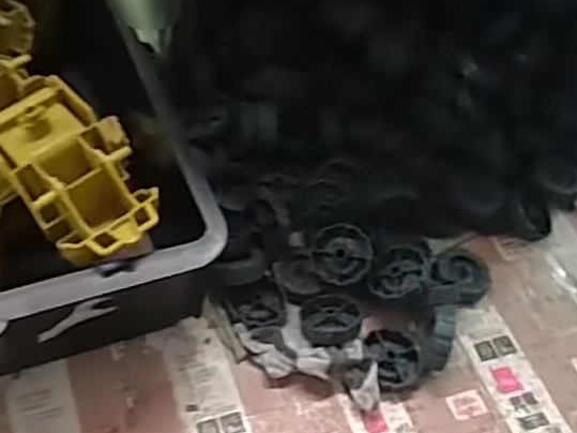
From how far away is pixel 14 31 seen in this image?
0.471 metres

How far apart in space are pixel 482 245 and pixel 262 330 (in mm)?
186

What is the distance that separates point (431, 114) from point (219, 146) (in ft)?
0.529

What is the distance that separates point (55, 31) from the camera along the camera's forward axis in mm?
579

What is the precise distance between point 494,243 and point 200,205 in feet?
0.822

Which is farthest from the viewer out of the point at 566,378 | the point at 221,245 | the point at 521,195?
the point at 521,195

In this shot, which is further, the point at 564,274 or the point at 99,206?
the point at 564,274

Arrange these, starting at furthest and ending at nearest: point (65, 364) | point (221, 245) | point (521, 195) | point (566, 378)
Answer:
point (521, 195) > point (566, 378) > point (65, 364) > point (221, 245)

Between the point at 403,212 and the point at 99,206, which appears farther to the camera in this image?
the point at 403,212

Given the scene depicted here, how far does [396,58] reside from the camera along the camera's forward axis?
0.562 metres

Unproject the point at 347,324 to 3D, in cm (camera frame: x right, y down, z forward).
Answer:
(3.5, 6.6, 45.3)

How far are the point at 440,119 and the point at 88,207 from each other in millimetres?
279

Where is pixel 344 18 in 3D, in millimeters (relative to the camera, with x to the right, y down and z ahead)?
(42, -152, 567)

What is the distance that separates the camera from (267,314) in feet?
1.529

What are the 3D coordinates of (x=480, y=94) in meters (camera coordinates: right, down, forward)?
(0.139, -0.089, 0.547)

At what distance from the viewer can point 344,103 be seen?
0.557m

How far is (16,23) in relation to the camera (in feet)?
1.552

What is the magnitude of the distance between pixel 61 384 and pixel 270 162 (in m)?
0.207

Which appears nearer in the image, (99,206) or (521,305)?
(99,206)

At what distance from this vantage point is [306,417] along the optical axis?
44.2 centimetres

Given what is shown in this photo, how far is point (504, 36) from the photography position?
0.557m

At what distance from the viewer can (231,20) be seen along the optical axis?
1.715ft

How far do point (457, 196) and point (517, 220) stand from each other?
0.143 ft
